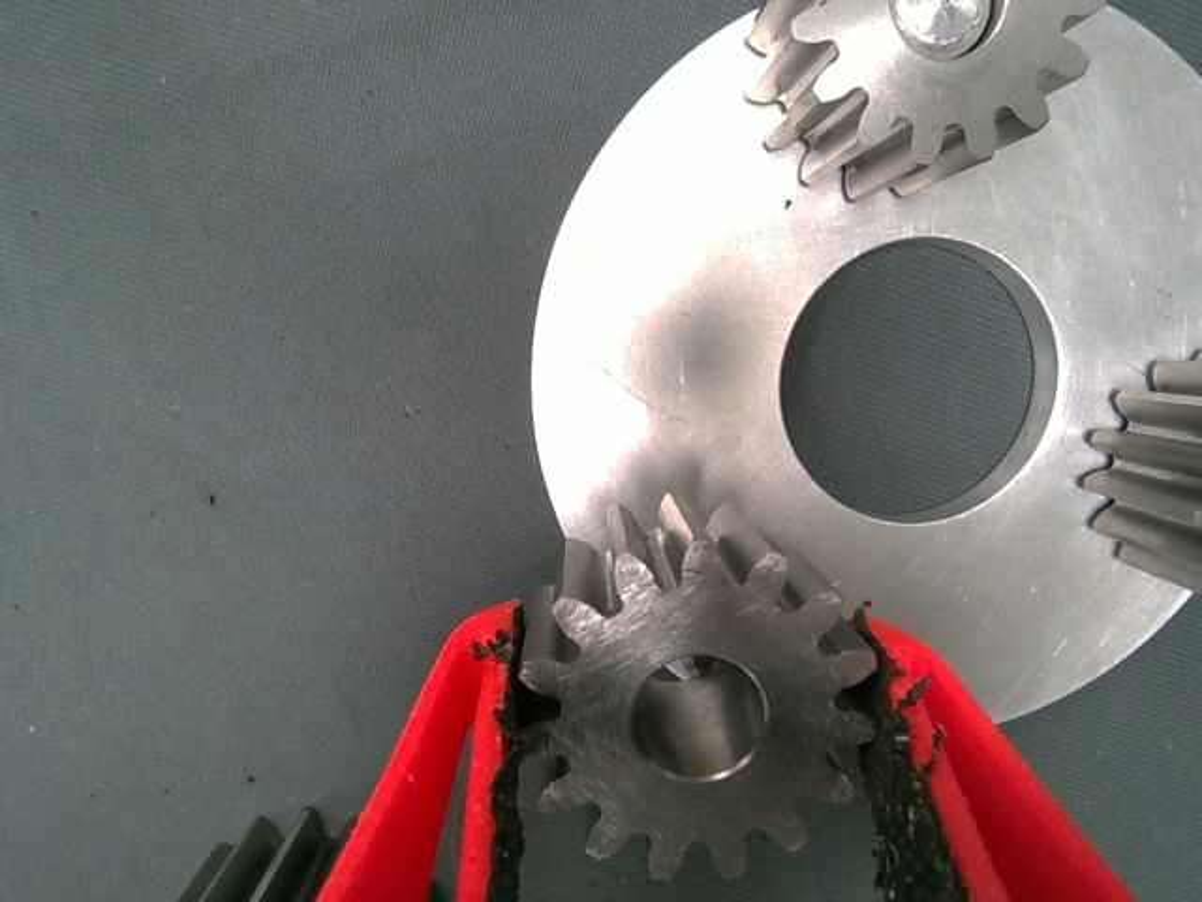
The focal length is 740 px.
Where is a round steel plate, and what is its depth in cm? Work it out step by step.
Location: (716, 356)
Edges: (532, 364), (1144, 364)
Size in pixels = 1144 - 532 = 612 px
Real size ≈ 11.0 cm
Distance = focal length × real size / size in pixels = 740 × 11.0 / 612 = 13.3 cm
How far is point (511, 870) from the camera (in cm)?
6.8
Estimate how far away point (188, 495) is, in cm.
13.6
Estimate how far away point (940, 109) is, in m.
0.097
